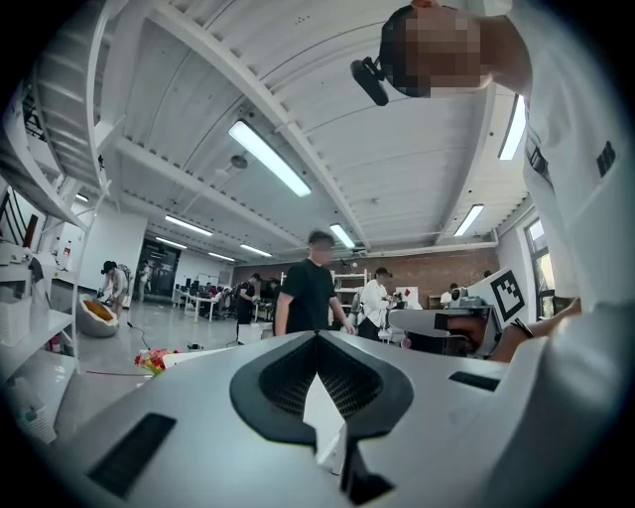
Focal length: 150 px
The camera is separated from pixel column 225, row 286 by 19 feet.
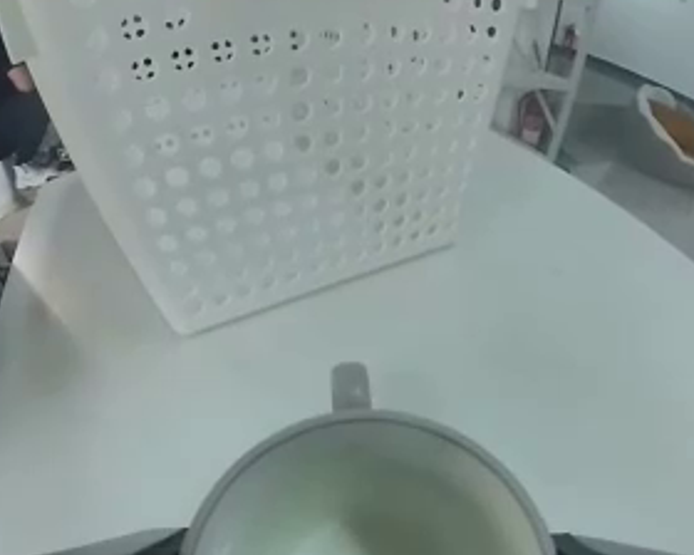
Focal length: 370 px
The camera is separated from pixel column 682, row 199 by 7 feet.
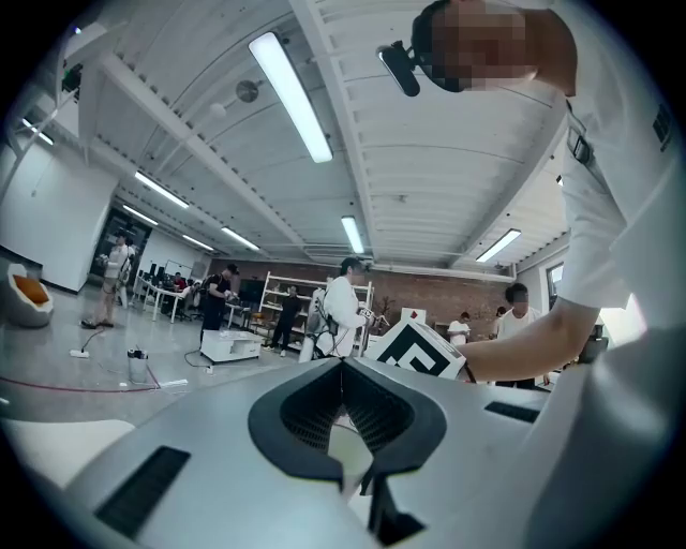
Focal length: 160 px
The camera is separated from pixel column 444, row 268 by 13 feet.
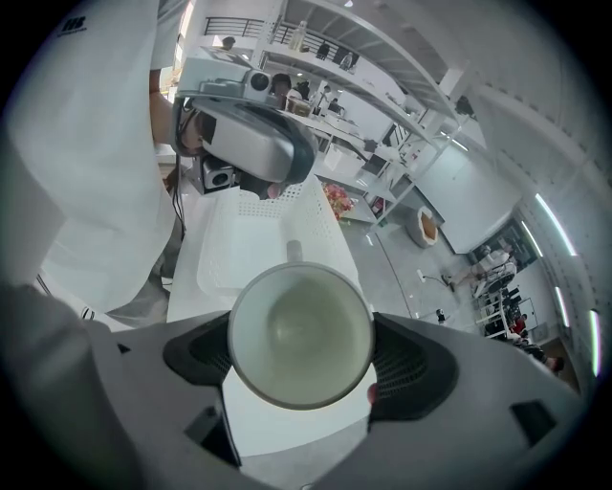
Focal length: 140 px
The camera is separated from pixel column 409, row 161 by 4 feet.
